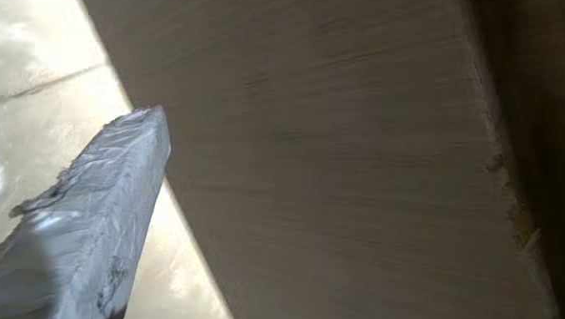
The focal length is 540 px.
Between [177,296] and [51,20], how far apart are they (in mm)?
245

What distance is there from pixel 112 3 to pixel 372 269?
162 mm

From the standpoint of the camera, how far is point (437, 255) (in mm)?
158

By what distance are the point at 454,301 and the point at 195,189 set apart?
5.57 inches

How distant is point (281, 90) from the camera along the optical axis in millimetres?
179

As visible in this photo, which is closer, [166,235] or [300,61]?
[300,61]

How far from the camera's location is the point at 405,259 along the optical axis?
169mm

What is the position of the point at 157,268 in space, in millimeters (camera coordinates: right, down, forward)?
(-104, 92, 465)

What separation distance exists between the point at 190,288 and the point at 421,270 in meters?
0.346

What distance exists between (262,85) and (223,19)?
27 millimetres

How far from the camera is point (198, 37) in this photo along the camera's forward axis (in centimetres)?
20.2

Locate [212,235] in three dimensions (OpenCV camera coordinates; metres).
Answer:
(-0.034, 0.038, 0.269)

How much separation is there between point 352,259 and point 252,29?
8.7 centimetres

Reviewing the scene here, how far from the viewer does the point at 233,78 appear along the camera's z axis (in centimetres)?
19.6

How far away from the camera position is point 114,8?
0.804ft

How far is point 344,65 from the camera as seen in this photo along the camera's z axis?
0.158m

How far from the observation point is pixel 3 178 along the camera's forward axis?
0.412 metres

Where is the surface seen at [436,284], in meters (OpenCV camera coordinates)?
(0.048, 0.039, 0.164)

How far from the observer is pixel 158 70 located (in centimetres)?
23.7
